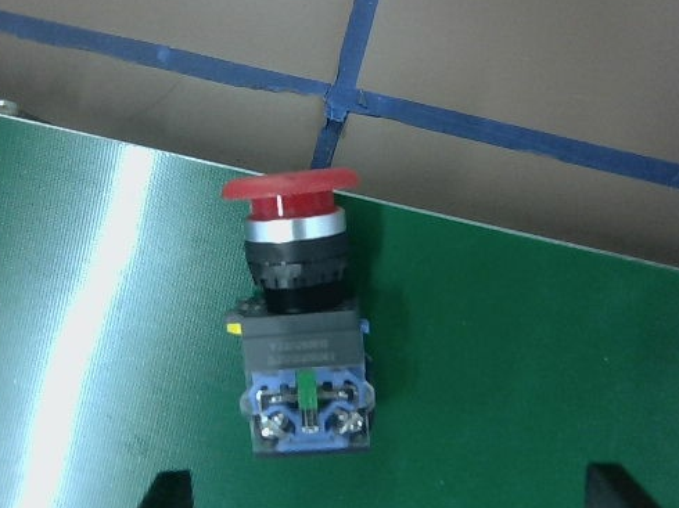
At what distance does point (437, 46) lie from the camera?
271 millimetres

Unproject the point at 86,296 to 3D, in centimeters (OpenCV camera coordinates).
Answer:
(-8.2, 1.4, 20.8)

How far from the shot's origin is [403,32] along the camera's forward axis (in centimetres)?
27.2

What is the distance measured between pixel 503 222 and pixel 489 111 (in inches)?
1.85

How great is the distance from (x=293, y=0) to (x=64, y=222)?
13.6 centimetres

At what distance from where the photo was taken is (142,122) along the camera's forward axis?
277mm

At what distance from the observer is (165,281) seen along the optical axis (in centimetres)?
20.7

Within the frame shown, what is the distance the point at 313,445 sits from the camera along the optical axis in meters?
0.19

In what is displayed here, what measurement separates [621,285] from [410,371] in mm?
70

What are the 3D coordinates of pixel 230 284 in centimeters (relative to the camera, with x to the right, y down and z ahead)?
(-3.5, 1.0, 20.6)

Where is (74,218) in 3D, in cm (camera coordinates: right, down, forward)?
(-8.6, -1.2, 20.8)

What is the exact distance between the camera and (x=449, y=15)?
0.27m

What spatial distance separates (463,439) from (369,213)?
3.03 inches

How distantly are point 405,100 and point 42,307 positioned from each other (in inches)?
6.38

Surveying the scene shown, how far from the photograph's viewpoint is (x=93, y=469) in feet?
0.68

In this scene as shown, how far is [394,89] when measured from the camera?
27.2cm

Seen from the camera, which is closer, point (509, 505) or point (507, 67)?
point (509, 505)

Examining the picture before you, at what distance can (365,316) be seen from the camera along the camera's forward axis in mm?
205

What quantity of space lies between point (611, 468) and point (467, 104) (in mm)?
171

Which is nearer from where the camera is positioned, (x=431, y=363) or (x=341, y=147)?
(x=431, y=363)

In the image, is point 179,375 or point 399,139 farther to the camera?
point 399,139
